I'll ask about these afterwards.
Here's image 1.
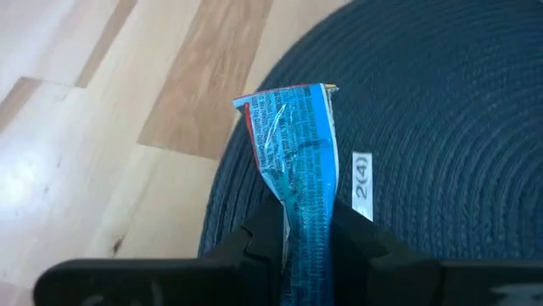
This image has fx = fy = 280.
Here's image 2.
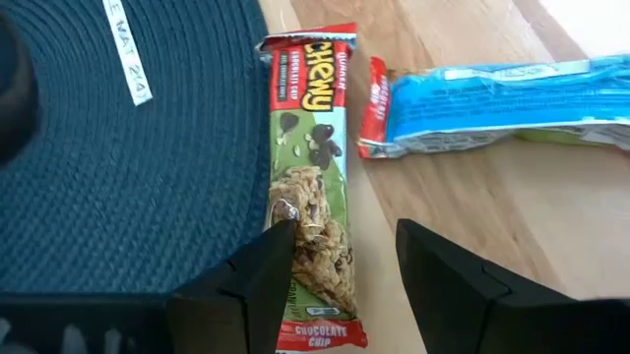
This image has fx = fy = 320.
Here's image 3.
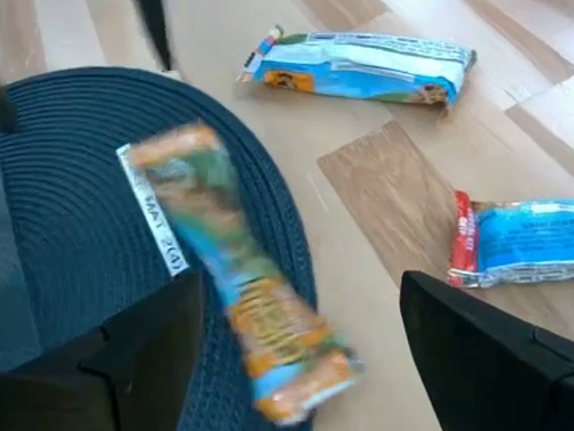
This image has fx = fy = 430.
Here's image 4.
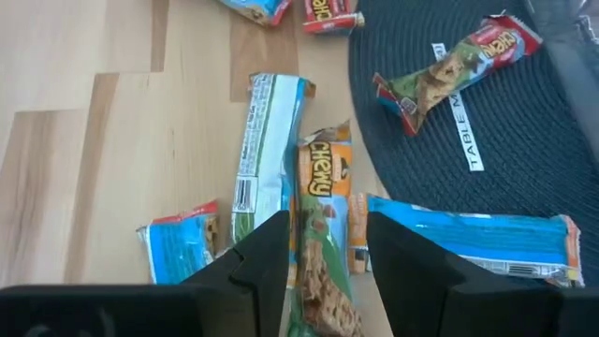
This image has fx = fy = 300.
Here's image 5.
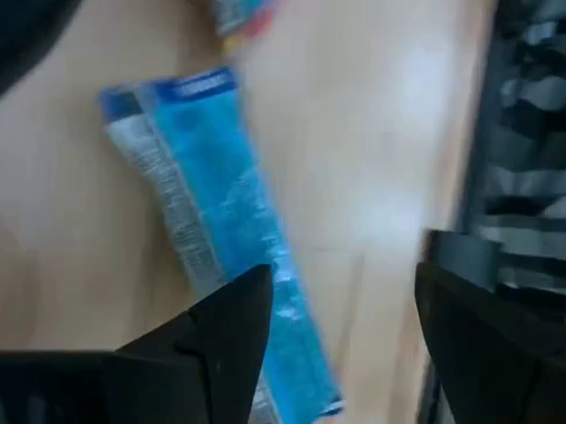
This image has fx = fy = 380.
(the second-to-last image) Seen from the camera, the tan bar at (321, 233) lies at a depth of 0.150 metres.
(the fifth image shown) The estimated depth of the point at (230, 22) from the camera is 0.109 metres.
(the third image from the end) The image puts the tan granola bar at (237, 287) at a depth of 0.176 metres.
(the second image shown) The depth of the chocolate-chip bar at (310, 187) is 0.112 metres.
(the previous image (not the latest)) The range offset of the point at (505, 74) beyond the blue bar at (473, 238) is 0.058 metres.
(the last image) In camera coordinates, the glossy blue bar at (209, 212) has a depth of 0.108 metres.
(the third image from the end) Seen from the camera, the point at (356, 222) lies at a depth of 0.202 metres.
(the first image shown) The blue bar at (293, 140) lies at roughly 0.090 metres from the camera.
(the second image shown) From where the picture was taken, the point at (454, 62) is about 0.135 metres away.
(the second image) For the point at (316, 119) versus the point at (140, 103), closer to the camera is the point at (316, 119).
